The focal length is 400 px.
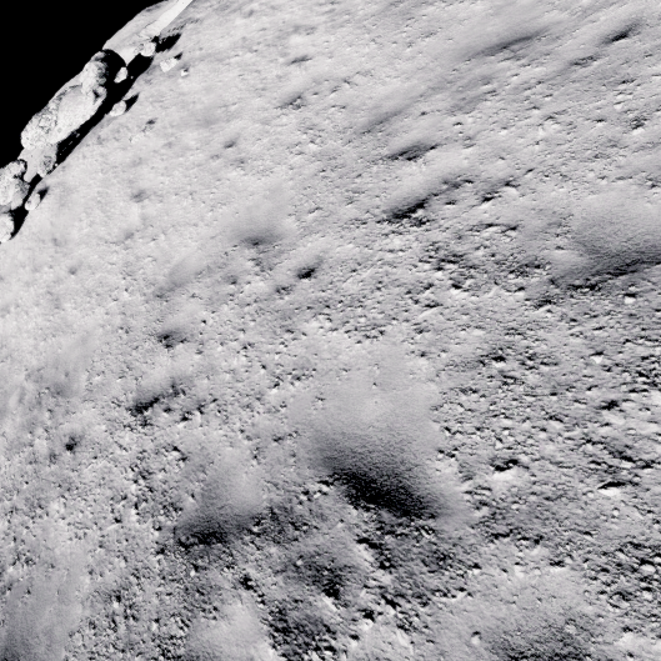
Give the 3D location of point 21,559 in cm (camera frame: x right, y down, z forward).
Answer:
(-386, 286, 465)

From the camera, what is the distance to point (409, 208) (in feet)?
15.5

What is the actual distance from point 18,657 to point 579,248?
6607mm

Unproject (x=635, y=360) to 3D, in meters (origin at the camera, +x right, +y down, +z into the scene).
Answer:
(1.99, 0.20, 2.72)

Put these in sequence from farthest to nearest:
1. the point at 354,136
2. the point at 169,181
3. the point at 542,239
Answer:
the point at 169,181, the point at 354,136, the point at 542,239

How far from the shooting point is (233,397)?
449 centimetres

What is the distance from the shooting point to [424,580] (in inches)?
100

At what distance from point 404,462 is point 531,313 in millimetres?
1567

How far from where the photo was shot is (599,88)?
4278mm

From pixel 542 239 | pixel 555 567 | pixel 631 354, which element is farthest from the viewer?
pixel 542 239

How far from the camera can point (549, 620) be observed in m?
2.16

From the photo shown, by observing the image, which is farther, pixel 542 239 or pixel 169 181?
pixel 169 181

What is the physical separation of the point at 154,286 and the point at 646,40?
6.98 meters

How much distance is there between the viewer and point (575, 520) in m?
2.37

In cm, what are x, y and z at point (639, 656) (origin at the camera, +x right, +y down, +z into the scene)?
(148, 158, 193)

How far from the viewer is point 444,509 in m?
2.75

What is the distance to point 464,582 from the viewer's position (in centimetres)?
244

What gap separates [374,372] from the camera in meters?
3.74

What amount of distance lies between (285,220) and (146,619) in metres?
4.96

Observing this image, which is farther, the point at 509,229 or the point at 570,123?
the point at 570,123

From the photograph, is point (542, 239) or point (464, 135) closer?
point (542, 239)

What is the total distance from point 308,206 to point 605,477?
469 centimetres

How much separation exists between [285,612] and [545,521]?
1.91m
